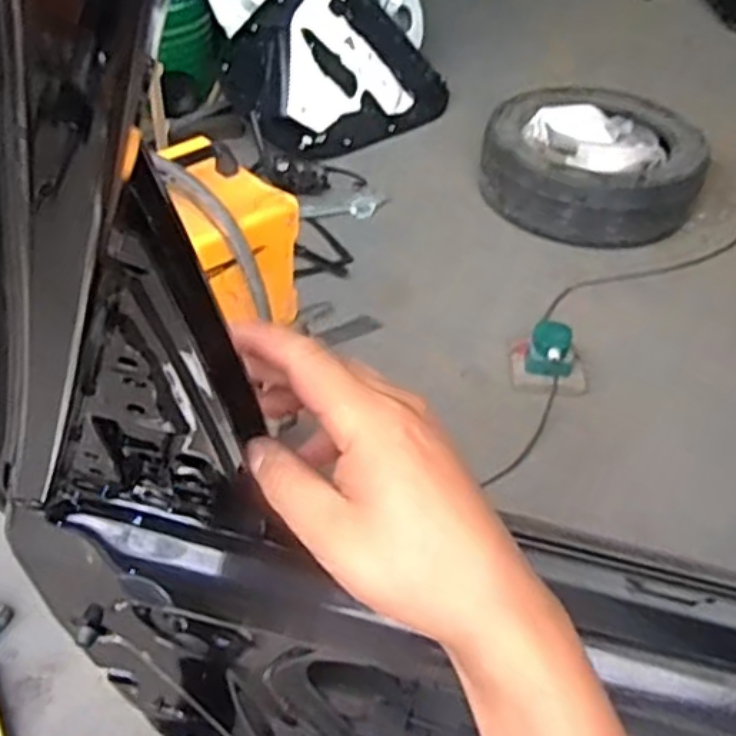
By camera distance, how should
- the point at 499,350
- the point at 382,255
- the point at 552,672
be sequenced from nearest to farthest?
the point at 552,672
the point at 499,350
the point at 382,255

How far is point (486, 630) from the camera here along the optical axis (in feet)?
0.948

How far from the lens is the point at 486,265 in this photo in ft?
8.789

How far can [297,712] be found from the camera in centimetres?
56.7

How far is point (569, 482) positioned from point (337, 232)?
3.939 feet

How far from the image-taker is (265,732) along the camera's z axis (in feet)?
1.932

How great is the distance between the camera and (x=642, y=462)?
6.819 ft

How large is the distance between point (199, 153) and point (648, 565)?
1.080 m

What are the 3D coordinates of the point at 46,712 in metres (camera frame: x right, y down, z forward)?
(-0.605, 0.649, 1.496)

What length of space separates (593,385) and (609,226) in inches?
24.73

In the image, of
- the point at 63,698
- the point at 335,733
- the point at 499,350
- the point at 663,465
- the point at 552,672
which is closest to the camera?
the point at 552,672

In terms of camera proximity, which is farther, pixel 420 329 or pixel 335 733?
pixel 420 329

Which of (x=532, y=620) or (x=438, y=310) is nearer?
(x=532, y=620)

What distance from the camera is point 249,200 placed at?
4.207 feet

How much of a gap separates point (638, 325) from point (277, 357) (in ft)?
7.769

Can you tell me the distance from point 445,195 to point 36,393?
2692 millimetres

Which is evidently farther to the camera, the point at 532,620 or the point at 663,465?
the point at 663,465

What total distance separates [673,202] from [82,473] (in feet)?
8.382

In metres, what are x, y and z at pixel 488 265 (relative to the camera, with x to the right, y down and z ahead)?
(0.374, -0.328, 2.684)

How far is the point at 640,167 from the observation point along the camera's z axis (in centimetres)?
265.0

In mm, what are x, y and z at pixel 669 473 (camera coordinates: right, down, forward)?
(702, 248, 2045)

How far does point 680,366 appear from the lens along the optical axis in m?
2.313

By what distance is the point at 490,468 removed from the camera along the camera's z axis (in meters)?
2.039
